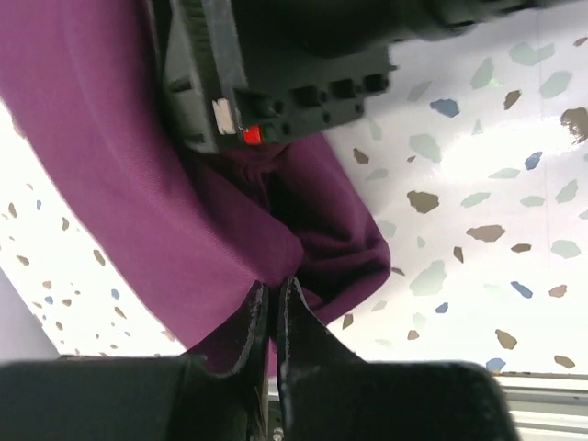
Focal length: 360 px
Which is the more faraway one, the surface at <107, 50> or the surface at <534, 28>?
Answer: The surface at <534, 28>.
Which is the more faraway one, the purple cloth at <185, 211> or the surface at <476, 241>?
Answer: The surface at <476, 241>.
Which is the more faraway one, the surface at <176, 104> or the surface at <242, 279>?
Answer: The surface at <242, 279>.
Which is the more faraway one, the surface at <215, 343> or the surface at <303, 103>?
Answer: The surface at <303, 103>.
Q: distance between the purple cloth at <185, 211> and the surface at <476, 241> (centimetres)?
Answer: 18.2 centimeters.
